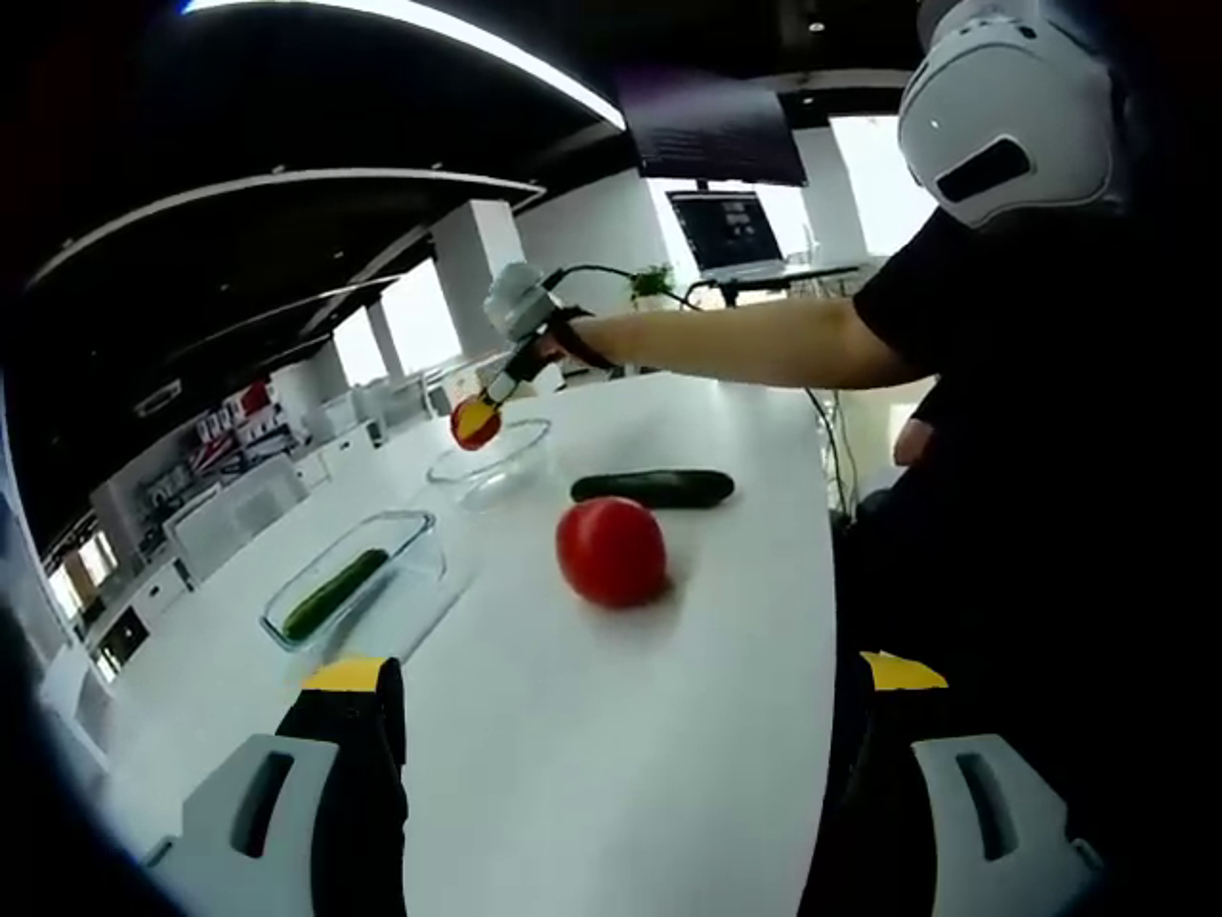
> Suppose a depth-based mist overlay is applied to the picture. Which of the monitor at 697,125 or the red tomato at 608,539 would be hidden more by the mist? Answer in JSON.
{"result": "the monitor"}
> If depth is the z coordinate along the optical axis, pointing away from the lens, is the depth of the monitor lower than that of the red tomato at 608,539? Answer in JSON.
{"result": "no"}
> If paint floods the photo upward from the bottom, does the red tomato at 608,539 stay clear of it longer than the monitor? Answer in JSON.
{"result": "no"}
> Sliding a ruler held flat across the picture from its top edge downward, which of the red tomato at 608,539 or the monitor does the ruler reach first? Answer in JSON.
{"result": "the monitor"}
